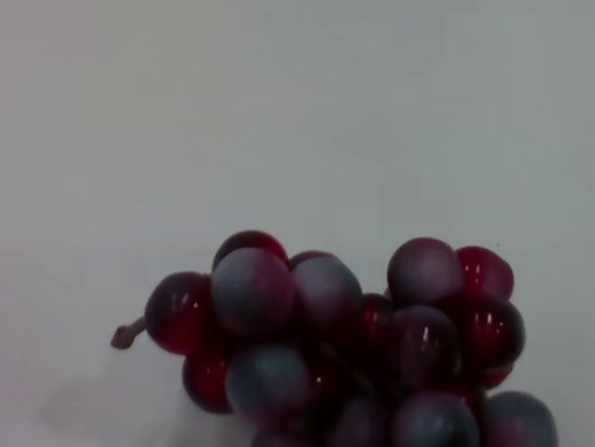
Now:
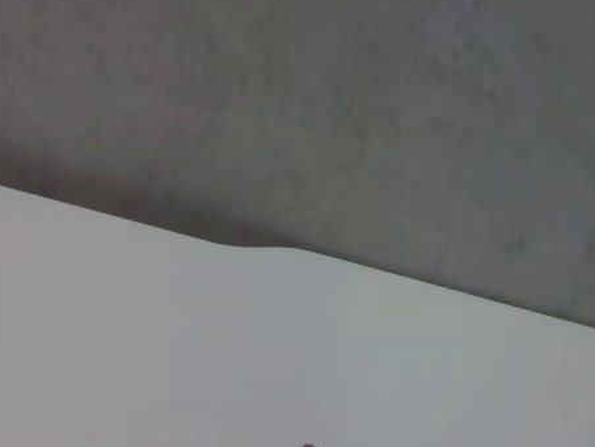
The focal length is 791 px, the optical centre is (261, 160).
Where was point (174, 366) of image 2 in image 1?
[285, 78]
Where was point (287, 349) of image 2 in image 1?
[406, 55]
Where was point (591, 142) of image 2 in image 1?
out of view
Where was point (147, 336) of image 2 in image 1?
[253, 48]
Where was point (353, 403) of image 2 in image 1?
[480, 107]
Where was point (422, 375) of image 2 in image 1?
[559, 74]
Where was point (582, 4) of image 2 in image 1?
out of view
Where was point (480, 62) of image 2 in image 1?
out of view
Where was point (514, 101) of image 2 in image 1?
out of view
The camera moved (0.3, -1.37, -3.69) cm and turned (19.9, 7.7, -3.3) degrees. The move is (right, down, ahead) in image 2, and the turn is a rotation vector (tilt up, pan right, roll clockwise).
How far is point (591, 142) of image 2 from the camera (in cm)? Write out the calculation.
Match in image 1: out of view, so can't triangulate
Estimated depth ≈ 47.2 cm
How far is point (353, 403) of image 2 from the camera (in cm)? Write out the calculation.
Match in image 1: (480, 107)
Lens distortion: small
Corrected for the turn = (480, 107) rotated by (-19.9, -7.7, 3.3) degrees = (369, 396)
Parallax in x = 369 - 353 = 16 px
Pixels from centre = 369 - 261 = 108 px
Depth = (focal length × move right - pixels from centre × move ahead) / parallax = (791 × 0.3 - 108 × (-3.69)) / 16 = (237.3 - (-398.52)) / 16 = 635.82 / 16 = 39.7 cm
